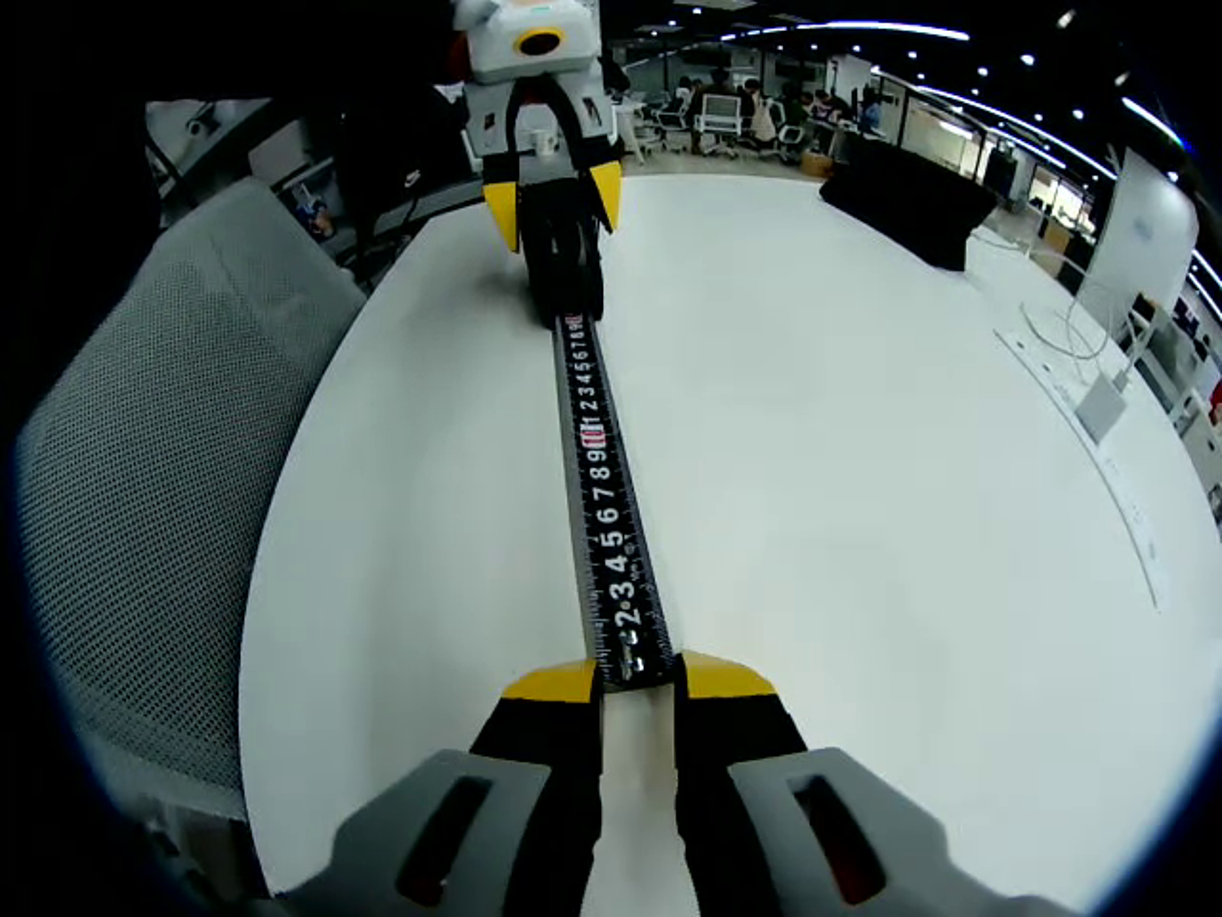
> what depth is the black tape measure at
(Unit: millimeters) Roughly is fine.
Close to 131 mm.
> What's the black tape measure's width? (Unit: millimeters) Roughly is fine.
I'd put it at 24 mm.
